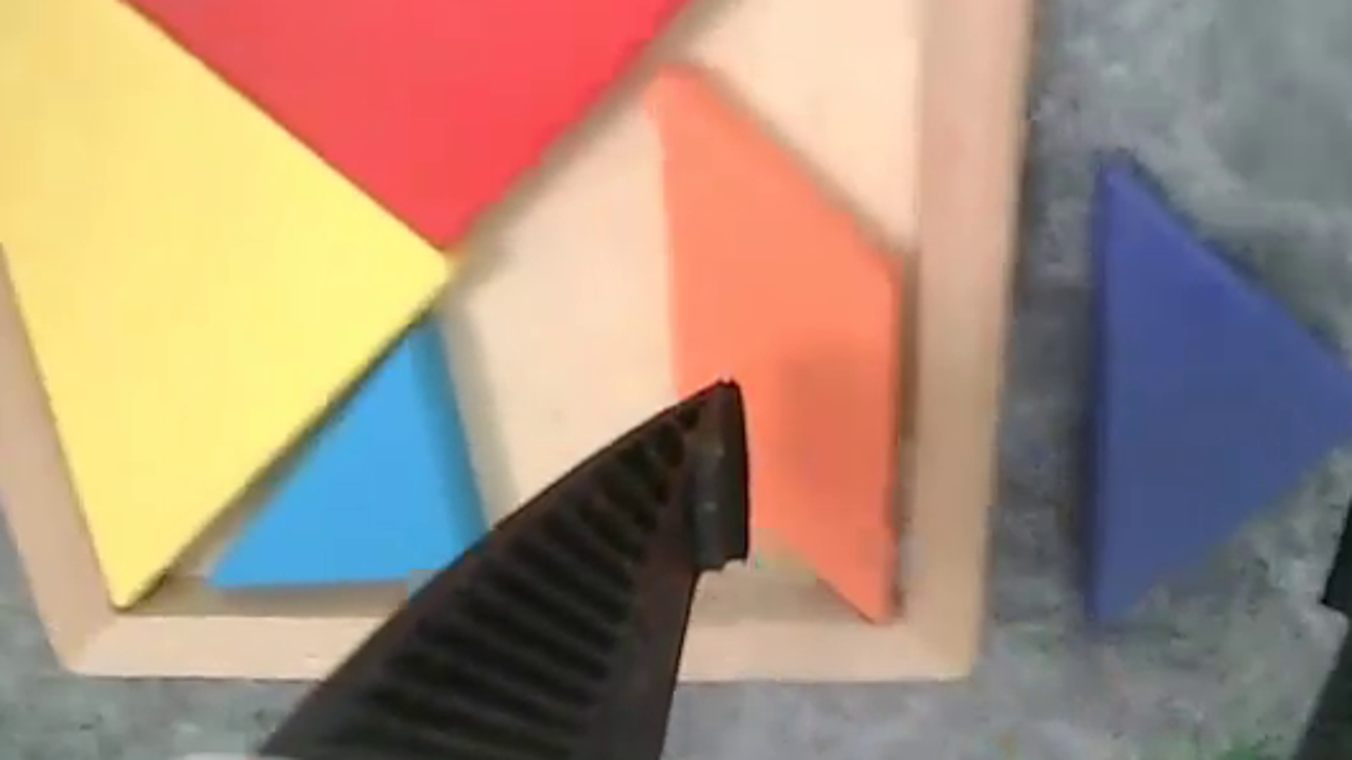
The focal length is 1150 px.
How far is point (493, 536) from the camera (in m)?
0.10
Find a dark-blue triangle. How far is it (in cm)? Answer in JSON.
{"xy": [1190, 386], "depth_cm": 14.7}
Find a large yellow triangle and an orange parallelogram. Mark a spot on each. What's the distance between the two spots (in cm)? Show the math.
Large yellow triangle: at (182, 243), depth ~ 13.7 cm
Orange parallelogram: at (779, 368), depth ~ 14.6 cm
Gap in the image plane ~ 7.2 cm
Depth gap = 14.6 - 13.7 = 0.9 cm
Straight-line distance = sqrt(gap in the image plane**2 + depth gap**2) = sqrt(7.2**2 + 0.9**2) = 7.3 cm
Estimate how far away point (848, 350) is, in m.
0.14
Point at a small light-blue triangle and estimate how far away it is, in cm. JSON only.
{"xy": [371, 485], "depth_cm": 15.3}
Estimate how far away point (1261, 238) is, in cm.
14.6
